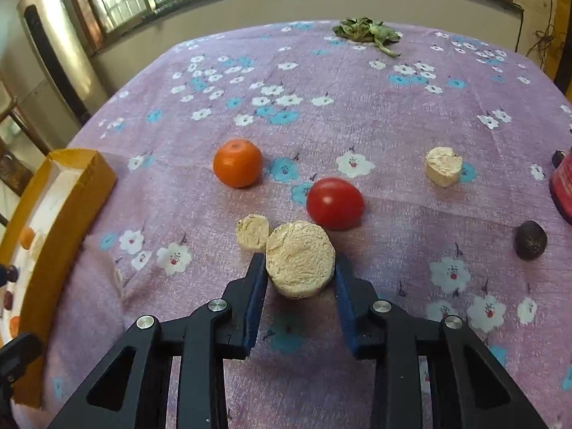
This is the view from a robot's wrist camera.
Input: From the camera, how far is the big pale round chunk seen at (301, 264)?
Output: 10.7 centimetres
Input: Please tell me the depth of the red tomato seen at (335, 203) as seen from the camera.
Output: 12.7 centimetres
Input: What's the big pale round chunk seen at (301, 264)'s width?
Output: 3.1 centimetres
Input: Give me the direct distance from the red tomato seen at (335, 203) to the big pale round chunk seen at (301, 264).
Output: 3.8 centimetres
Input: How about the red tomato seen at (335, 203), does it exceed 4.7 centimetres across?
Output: no
